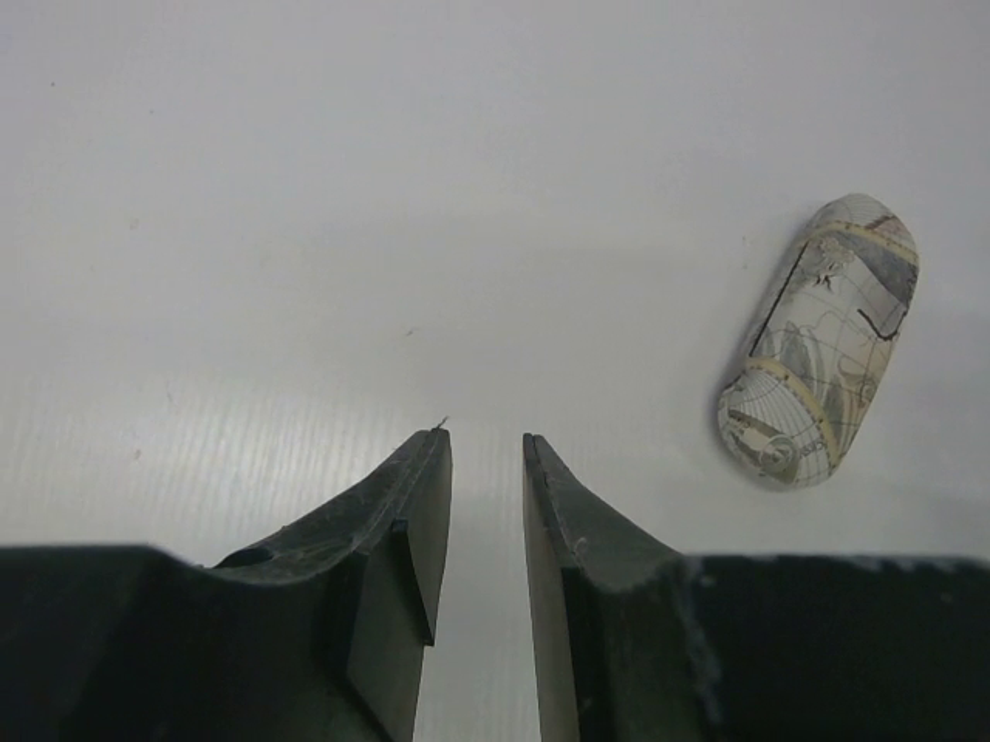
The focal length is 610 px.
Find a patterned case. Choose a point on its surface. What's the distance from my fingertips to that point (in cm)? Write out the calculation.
Where the fingertips would meet: pixel (483, 442), depth ≈ 15.0 cm
Patterned case: pixel (820, 343), depth ≈ 26.9 cm
Forward = object depth - fingertip depth = 26.9 - 15.0 = 11.9 cm
Right of the fingertips ≈ 14.7 cm
Down from the fingertips ≈ -3.1 cm
Total distance = √(forward² + right² + down²) = √(11.9² + 14.7² + (-3.1)²) = 19.2 cm
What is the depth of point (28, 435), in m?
0.223
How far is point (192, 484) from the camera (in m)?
0.232
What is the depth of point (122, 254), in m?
0.246
